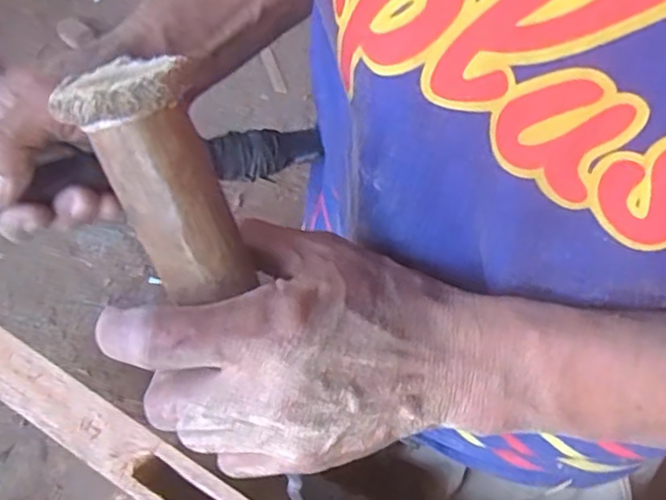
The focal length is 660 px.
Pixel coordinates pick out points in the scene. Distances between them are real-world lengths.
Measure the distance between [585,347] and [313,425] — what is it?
110 mm

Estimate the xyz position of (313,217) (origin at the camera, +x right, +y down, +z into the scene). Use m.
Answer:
(-0.012, -0.022, 0.456)

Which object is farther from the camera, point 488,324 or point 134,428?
point 134,428

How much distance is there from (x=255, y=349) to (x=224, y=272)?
0.033m

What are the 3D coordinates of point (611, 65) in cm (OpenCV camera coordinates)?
(7.2, -4.8, 17.1)

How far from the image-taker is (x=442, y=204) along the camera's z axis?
262mm

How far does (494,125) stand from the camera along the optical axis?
214 mm

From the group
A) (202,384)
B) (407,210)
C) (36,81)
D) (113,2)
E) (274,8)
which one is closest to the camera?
(202,384)

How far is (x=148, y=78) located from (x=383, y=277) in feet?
0.376

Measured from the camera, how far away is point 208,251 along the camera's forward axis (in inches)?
9.59

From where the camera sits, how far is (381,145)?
0.260m

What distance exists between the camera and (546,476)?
40.5 centimetres

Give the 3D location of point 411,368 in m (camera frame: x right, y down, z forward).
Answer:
(0.031, 0.047, 0.256)

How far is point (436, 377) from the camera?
0.847ft

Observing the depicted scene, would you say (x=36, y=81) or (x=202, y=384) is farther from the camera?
(x=36, y=81)

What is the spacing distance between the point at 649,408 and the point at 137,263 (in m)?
1.500

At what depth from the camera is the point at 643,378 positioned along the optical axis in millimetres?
246

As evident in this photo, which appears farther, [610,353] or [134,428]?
[134,428]

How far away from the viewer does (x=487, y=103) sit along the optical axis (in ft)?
0.690

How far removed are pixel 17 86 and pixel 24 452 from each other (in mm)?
1194

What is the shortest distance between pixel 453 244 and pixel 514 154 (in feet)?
0.219

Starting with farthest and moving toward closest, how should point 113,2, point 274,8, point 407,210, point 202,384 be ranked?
point 113,2
point 274,8
point 407,210
point 202,384

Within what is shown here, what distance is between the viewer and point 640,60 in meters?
0.165
